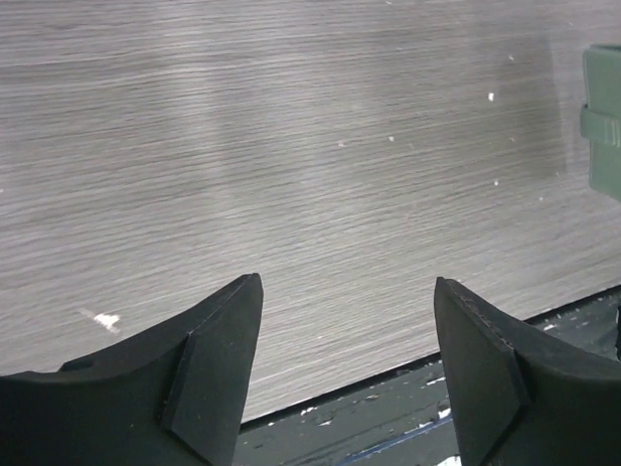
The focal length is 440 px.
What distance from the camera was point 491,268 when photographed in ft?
1.085

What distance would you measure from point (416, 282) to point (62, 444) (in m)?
0.277

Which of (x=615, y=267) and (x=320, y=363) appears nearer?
(x=320, y=363)

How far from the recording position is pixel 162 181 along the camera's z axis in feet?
0.787

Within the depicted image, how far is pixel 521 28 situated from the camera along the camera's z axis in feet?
0.916

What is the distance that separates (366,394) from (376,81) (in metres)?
0.224

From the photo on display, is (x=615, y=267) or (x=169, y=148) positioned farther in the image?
(x=615, y=267)

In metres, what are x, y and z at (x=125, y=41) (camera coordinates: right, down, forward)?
(-0.088, -0.092, 0.217)

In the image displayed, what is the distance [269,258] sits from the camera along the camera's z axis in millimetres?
271

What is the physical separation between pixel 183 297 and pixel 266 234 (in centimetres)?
6.0

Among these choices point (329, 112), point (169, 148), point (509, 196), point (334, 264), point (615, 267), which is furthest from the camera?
point (615, 267)

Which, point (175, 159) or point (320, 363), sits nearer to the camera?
point (175, 159)

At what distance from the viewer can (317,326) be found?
11.65 inches

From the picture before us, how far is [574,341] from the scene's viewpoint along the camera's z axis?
39.0 centimetres

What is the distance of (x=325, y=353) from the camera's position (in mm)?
304

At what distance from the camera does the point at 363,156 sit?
271mm

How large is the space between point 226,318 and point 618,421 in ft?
0.284

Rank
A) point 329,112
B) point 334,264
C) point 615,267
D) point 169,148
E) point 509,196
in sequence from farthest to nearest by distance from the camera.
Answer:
point 615,267 > point 509,196 > point 334,264 > point 329,112 > point 169,148

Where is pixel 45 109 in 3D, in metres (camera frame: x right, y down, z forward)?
(-0.123, -0.058, 0.216)

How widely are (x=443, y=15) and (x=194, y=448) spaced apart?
0.268m

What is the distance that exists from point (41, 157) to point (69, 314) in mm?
84

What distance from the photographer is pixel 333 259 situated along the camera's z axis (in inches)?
11.21

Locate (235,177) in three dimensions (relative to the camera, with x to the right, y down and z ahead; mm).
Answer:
(-42, -31, 251)
